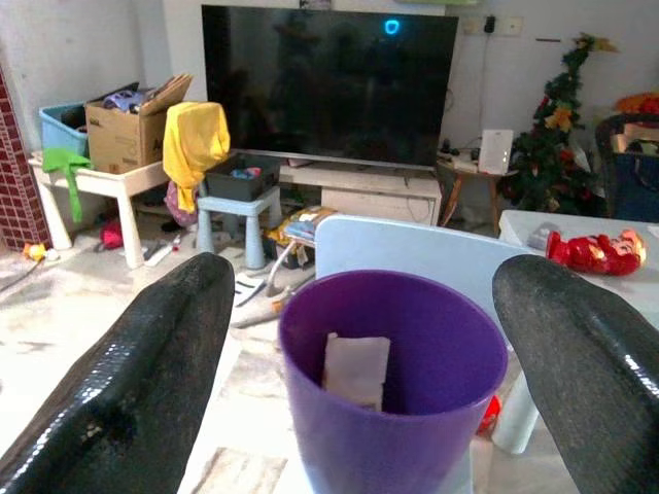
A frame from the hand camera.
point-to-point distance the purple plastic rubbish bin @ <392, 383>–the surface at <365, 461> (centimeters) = 25.3
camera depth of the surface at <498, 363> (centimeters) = 49.7
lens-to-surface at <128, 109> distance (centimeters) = 164.2
